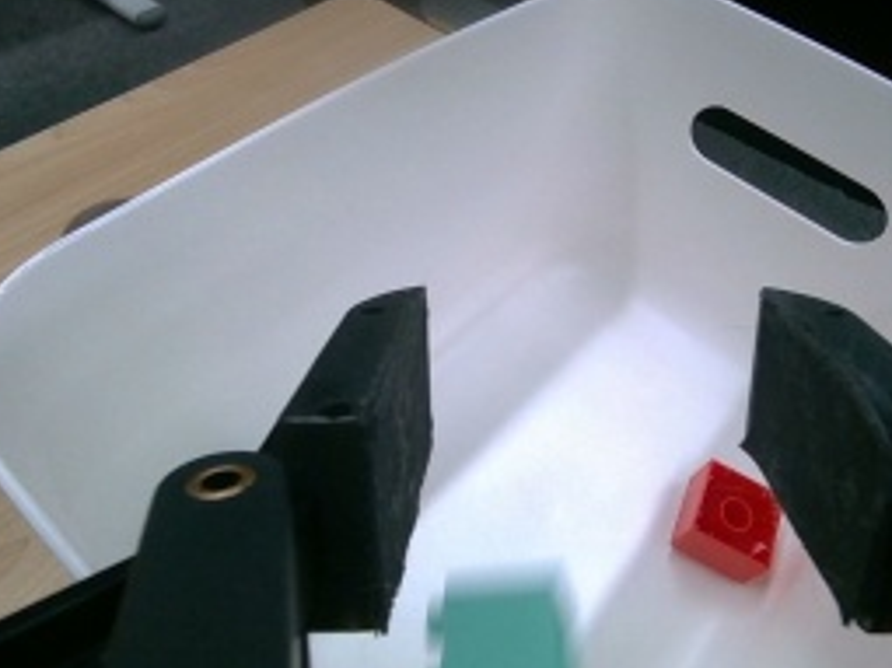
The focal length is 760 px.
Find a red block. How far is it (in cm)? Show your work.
Pixel: (729, 519)
Opposite edges: (684, 500), (775, 545)
Size in pixels = sqrt((775 - 684)**2 + (545 - 500)**2) = 102 px
Real size ~ 3.5 cm
Distance = focal length * real size / size in pixels = 760 * 3.5 / 102 = 26.1 cm
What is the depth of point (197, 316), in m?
0.20
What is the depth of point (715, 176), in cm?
30.9
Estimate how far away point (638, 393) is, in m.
0.33
